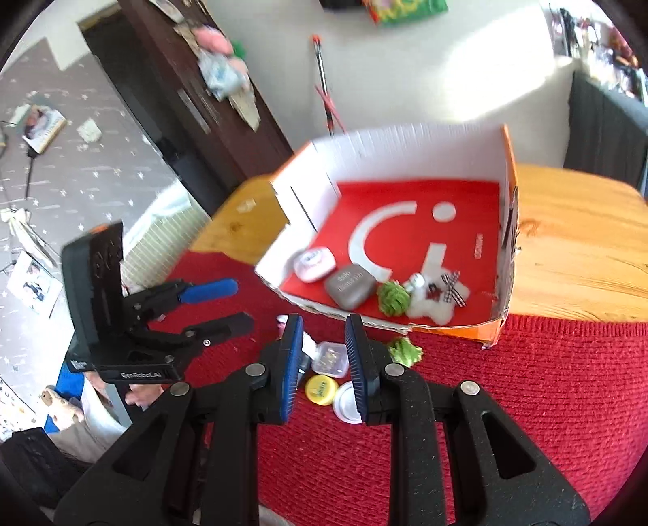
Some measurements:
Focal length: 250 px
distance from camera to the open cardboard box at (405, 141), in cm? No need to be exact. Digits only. 29
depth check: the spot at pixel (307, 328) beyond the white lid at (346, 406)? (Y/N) Y
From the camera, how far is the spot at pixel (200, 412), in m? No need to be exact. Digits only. 0.06
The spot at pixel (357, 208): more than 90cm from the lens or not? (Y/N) N
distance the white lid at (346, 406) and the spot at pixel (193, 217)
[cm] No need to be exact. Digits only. 127
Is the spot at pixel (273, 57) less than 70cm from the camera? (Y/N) N
